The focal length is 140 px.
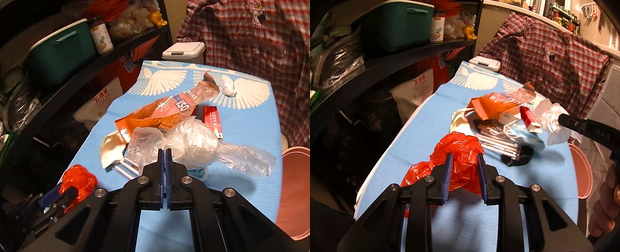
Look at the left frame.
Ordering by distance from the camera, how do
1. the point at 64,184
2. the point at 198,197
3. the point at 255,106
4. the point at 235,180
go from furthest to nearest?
the point at 255,106 → the point at 235,180 → the point at 64,184 → the point at 198,197

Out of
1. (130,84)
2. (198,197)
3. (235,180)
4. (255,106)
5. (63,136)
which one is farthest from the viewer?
(130,84)

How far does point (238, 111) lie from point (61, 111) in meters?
0.590

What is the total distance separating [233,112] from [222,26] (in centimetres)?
54.9

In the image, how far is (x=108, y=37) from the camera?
1.364 ft

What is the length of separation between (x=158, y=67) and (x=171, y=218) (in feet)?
1.622

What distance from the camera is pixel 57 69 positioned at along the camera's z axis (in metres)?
0.313

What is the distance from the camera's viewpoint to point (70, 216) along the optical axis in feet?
0.155

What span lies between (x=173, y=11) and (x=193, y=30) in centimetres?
17.7

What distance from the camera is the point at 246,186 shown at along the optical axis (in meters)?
0.178

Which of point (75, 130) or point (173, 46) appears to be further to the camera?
point (173, 46)

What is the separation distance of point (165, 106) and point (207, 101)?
142 mm

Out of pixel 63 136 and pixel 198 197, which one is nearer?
pixel 198 197

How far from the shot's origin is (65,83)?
33.1cm

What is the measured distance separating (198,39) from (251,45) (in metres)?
0.319

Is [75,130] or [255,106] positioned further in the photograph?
[75,130]

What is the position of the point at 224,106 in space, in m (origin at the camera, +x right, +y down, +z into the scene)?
(0.182, -0.049, 0.326)

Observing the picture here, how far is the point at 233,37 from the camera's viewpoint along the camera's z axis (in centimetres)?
50.8

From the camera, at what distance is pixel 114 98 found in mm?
566

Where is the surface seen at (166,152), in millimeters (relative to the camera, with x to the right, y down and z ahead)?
(10, 22, 113)

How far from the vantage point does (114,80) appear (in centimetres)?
56.4

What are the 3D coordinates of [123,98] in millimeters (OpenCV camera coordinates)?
(-102, -88, 431)

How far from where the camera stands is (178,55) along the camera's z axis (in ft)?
1.919
